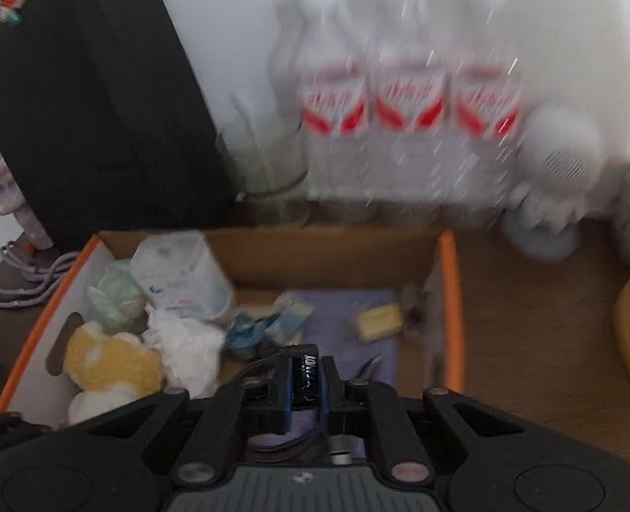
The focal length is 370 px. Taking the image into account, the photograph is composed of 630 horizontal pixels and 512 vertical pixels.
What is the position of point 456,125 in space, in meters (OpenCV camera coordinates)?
(0.112, -0.104, 0.261)

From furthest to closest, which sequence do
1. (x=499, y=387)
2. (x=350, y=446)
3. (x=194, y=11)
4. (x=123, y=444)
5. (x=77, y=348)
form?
(x=194, y=11)
(x=77, y=348)
(x=499, y=387)
(x=350, y=446)
(x=123, y=444)

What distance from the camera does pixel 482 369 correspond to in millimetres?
238

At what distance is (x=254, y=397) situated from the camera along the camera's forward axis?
0.095 meters

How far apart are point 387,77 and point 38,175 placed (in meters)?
0.386

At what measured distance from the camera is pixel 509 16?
21.9 cm

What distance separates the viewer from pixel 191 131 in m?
0.335

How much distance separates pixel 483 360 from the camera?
24.3 cm

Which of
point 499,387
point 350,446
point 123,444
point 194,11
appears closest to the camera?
point 123,444

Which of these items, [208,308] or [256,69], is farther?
[256,69]

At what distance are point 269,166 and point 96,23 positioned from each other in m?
0.197

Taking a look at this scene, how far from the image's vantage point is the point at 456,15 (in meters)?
0.219

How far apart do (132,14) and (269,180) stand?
0.653ft

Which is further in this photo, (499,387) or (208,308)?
(208,308)

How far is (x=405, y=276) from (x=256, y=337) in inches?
4.86

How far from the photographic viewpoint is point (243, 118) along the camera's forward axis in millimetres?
351

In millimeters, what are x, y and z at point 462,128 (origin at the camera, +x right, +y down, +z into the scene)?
(116, -101, 258)

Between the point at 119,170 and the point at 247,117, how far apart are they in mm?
138

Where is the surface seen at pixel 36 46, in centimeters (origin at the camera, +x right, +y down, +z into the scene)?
(-23.9, -18.8, 20.8)

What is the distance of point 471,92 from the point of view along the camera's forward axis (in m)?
0.235

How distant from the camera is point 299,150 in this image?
0.320 metres

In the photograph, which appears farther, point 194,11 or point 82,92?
point 194,11

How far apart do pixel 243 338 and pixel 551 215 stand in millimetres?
292
